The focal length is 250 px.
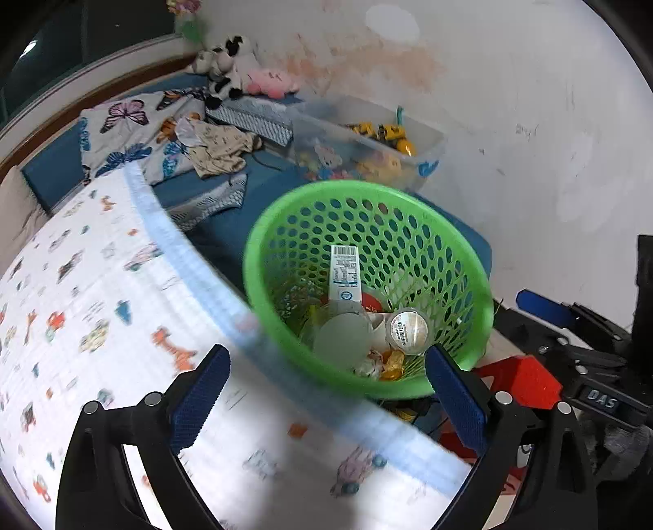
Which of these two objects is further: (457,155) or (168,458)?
(457,155)

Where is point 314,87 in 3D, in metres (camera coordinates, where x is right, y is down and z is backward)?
(-0.046, -0.776, -0.806)

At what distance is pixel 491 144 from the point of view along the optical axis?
56.6 cm

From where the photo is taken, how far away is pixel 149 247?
22.9 centimetres

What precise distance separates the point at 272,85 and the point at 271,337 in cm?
103.3

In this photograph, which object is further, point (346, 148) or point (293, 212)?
point (346, 148)

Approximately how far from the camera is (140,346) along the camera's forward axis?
0.171m

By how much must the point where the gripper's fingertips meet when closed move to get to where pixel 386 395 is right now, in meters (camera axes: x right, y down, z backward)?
(0.045, 0.051, -0.036)

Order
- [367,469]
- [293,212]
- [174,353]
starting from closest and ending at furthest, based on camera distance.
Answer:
[367,469] < [174,353] < [293,212]

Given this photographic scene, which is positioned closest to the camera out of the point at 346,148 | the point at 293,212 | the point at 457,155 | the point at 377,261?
the point at 293,212

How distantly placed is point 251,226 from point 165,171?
481 millimetres

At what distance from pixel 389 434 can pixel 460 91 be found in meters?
0.849

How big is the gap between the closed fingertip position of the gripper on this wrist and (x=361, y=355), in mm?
150

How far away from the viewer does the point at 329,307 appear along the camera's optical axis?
30.9 cm

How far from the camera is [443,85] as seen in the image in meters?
0.540

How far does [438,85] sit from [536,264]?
69.8cm

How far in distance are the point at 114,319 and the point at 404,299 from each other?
40.0 centimetres

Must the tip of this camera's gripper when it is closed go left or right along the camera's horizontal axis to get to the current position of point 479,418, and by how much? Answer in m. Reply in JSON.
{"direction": "right", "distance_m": 0.049}

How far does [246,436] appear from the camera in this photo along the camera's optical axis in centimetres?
15.0

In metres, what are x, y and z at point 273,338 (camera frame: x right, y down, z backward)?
(-0.039, 0.045, -0.180)

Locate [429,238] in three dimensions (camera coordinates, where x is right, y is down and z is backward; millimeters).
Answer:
(145, -55, -328)

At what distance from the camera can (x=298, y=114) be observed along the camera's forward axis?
607mm

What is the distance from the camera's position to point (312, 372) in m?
0.170

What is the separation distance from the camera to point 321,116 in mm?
760

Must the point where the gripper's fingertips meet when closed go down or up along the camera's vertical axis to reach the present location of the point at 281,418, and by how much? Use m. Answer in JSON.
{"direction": "down", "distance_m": 0.068}

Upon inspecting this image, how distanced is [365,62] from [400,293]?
0.804 m

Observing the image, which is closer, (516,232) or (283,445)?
(283,445)
